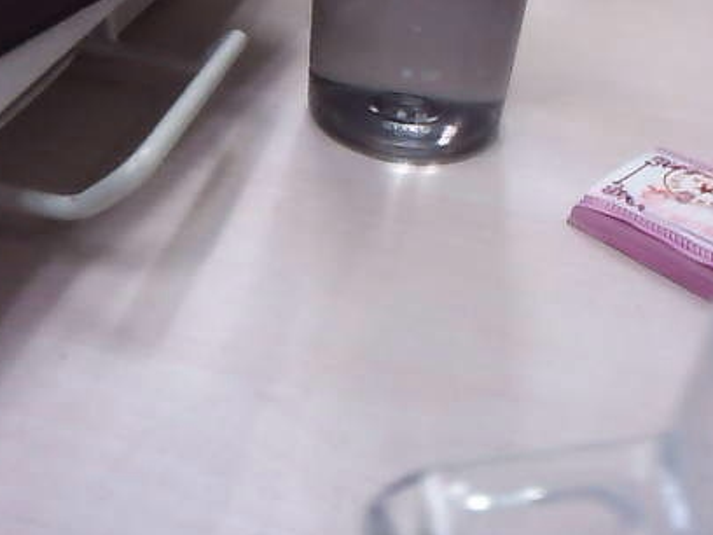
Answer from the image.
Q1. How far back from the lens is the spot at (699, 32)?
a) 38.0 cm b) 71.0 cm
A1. a) 38.0 cm

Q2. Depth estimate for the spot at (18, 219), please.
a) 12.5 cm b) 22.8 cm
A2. b) 22.8 cm

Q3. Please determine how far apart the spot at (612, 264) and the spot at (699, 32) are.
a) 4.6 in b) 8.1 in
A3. b) 8.1 in

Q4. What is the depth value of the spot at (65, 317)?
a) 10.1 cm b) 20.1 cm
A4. b) 20.1 cm

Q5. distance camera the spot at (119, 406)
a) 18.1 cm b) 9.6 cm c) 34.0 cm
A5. a) 18.1 cm

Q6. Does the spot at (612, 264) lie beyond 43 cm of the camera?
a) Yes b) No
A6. b) No

